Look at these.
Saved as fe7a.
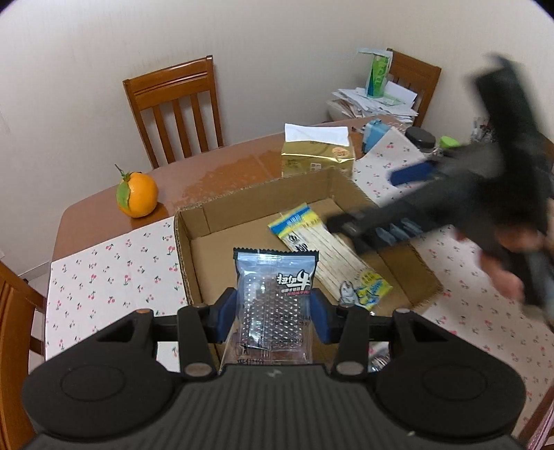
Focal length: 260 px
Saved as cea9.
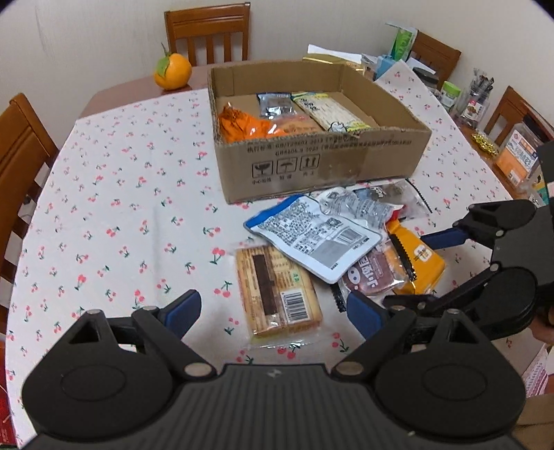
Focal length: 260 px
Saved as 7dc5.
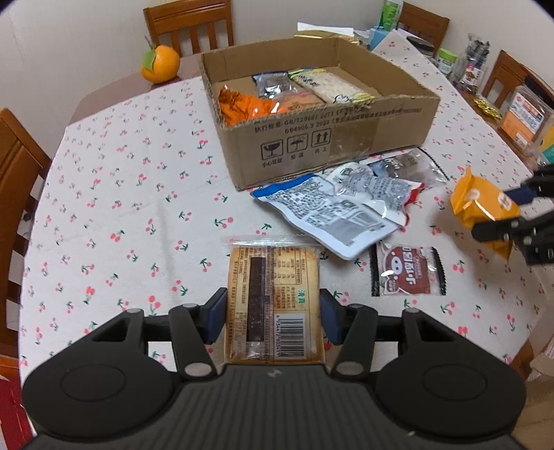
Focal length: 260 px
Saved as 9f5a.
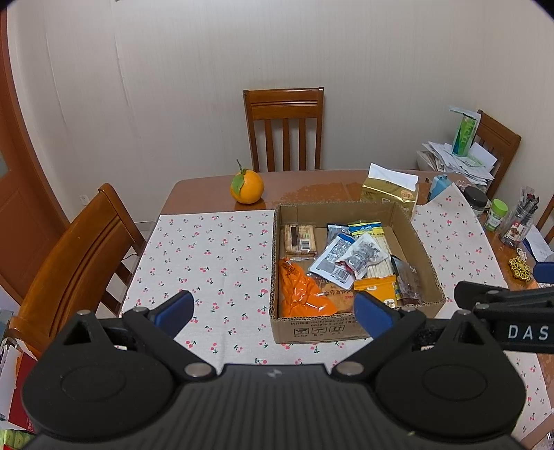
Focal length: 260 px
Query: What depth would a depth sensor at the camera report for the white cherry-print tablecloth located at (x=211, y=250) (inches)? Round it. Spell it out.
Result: Twenty inches
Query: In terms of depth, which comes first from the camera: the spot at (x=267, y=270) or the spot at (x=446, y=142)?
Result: The spot at (x=267, y=270)
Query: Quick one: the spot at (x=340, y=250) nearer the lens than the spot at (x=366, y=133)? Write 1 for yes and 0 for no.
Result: 1
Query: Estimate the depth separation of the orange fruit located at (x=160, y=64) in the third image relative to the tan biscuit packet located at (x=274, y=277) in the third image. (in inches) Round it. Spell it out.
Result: Nine inches
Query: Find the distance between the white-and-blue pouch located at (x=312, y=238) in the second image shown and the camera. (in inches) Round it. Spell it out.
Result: Eight inches
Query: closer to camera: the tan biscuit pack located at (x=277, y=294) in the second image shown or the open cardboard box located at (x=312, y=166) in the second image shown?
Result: The tan biscuit pack
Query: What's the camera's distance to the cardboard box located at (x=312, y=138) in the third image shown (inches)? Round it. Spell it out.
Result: Nine inches
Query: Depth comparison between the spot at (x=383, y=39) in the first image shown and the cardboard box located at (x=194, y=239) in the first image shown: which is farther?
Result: The spot at (x=383, y=39) in the first image shown
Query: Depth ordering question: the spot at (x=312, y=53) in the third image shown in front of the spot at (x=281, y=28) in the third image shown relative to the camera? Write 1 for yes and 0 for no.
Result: 1
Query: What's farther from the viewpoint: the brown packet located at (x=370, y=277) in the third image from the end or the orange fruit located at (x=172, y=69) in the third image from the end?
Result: The orange fruit
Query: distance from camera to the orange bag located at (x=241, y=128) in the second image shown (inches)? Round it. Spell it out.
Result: Eleven inches
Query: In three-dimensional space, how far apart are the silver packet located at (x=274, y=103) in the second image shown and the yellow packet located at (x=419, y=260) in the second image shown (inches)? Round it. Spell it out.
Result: Eleven inches
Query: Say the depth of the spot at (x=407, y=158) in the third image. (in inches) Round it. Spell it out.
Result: Ten inches
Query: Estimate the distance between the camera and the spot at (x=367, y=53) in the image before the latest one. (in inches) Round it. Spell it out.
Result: Twelve inches
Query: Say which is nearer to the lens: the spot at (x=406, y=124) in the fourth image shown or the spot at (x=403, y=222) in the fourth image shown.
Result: The spot at (x=403, y=222) in the fourth image shown
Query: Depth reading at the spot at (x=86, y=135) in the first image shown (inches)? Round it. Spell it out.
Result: Thirty-four inches
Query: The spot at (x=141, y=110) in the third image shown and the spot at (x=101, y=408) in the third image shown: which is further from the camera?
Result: The spot at (x=141, y=110) in the third image shown
